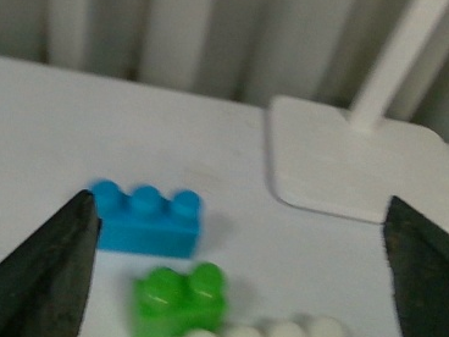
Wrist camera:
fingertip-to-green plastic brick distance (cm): 24.5
